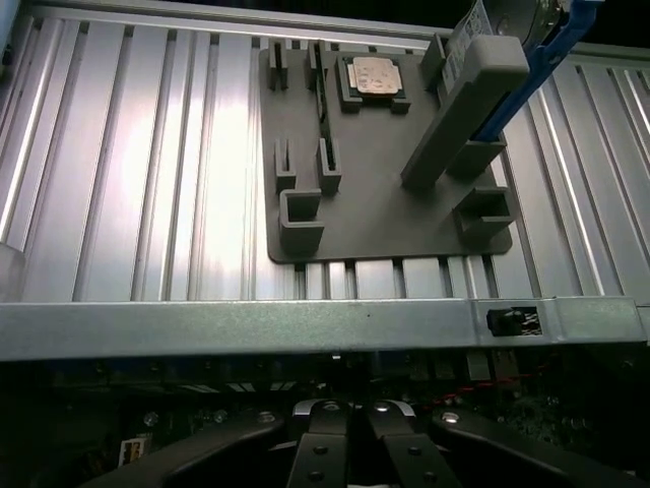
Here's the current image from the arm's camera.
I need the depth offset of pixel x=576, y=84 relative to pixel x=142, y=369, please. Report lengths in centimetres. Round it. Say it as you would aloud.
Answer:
Thirty centimetres
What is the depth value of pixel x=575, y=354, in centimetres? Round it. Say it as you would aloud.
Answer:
Twenty-six centimetres
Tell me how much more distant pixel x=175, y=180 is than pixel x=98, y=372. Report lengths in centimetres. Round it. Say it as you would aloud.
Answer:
Nineteen centimetres
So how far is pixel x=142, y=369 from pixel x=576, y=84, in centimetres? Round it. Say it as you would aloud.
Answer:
Fifty-two centimetres
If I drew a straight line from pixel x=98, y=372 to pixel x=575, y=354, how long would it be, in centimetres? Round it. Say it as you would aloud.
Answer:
Twenty-eight centimetres
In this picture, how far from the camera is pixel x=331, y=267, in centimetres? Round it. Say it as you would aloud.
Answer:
Thirty-two centimetres
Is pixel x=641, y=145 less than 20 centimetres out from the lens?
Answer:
No
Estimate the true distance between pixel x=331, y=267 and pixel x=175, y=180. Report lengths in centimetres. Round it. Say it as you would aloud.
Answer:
Fifteen centimetres
